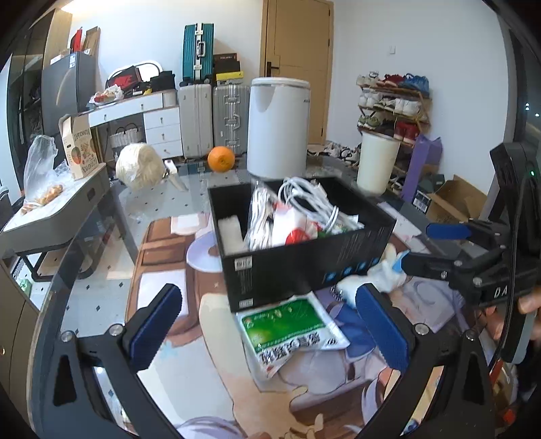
Operator: The black box @ (304, 267) — depth?
Robot: around 17.3 cm
